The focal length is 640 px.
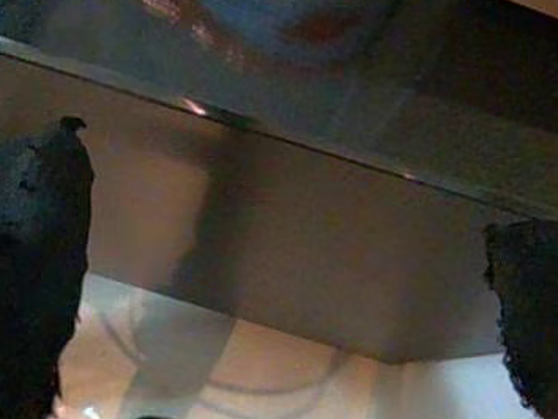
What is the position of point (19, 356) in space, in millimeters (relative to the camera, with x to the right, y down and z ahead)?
(-27, 15, 67)

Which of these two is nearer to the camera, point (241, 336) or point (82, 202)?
point (82, 202)

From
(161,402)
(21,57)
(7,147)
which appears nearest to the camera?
(7,147)

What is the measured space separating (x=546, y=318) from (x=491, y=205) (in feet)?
0.484

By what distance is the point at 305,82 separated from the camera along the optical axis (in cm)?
22.6

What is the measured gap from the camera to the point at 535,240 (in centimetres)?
9.1

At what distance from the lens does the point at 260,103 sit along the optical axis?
0.728 feet

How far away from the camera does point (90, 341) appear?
0.705 metres

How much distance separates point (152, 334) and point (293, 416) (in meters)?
0.179

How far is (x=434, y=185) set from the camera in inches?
8.99

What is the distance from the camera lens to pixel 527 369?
9.4 cm

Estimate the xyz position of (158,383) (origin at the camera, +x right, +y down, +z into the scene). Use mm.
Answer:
(-132, 189, 701)

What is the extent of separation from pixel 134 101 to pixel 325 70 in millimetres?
69

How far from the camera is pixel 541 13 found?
250 millimetres

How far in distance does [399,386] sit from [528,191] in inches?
20.50

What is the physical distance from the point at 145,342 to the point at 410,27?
21.86 inches

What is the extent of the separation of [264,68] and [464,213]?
3.63 inches

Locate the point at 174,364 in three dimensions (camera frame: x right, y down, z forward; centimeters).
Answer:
(-11.6, 17.0, 70.8)

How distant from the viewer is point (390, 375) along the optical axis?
0.724m

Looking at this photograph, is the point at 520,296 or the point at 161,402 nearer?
the point at 520,296

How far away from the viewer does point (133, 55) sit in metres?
0.218

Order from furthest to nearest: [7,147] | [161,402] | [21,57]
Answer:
[161,402], [21,57], [7,147]
